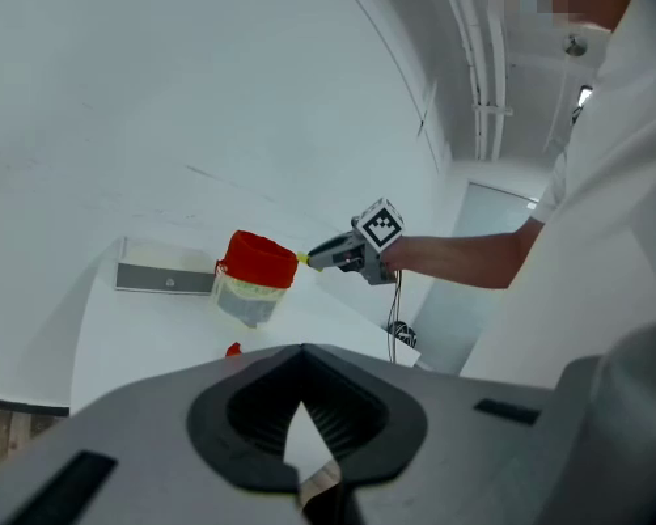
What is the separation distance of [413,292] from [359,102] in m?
2.10

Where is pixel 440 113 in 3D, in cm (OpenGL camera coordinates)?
(119.0, 147.5, -158.7)

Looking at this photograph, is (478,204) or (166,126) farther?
(478,204)

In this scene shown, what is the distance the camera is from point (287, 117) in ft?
1.86

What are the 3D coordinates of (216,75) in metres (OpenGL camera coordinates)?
(-0.291, 0.519, -0.356)

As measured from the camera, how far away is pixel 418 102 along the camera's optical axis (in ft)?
3.85

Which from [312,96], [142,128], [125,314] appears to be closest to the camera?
[125,314]

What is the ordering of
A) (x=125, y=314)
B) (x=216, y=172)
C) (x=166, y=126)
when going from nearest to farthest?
(x=125, y=314) < (x=166, y=126) < (x=216, y=172)

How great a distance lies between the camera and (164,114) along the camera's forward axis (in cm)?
31.5

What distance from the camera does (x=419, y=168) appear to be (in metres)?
1.51

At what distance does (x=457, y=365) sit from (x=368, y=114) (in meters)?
2.72

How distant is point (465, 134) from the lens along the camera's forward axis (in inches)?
83.80

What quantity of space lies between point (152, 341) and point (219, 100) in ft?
2.02

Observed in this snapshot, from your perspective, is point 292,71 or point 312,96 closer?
point 292,71

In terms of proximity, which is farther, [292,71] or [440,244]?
[292,71]

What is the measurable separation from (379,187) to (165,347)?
1.22 meters

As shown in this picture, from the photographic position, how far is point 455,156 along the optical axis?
2282 millimetres

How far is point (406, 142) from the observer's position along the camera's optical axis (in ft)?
3.98

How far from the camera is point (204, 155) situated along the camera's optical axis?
0.44 meters

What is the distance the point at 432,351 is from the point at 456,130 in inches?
114.88

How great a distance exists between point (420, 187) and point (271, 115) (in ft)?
5.06

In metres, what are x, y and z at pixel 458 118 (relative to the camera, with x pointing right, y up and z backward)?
(1.793, 1.846, -2.028)

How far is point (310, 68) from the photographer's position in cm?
54.1
